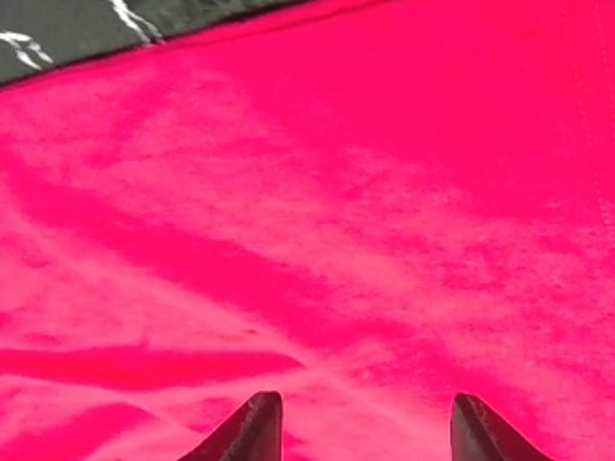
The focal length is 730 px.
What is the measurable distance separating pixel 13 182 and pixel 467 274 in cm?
14.8

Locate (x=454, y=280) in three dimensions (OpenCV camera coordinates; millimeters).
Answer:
(43, 15, 208)

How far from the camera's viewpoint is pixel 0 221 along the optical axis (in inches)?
10.23

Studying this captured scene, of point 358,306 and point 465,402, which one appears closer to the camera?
point 465,402

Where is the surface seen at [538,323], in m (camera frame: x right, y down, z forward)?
(0.068, 0.027, 0.207)

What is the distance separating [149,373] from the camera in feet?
0.93

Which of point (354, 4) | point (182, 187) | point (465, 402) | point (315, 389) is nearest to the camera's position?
point (465, 402)

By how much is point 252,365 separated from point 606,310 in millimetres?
125

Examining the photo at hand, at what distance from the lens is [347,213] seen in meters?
0.21

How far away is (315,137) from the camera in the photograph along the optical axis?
0.638ft

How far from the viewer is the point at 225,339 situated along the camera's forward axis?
0.846 feet

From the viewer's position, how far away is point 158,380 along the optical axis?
0.28 metres

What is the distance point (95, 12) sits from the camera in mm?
196

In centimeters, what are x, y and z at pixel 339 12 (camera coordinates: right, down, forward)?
(0.8, -4.9, 17.2)

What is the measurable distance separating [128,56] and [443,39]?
8.4 cm

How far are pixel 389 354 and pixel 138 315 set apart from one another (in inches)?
3.73

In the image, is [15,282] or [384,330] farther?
[15,282]

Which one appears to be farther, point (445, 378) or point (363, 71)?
point (445, 378)

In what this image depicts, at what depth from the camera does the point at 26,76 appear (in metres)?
0.22

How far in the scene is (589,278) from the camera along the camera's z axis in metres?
0.19

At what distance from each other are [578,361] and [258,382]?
0.378ft

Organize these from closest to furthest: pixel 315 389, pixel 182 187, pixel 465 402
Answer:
pixel 465 402 → pixel 182 187 → pixel 315 389

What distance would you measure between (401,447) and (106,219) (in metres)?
0.13
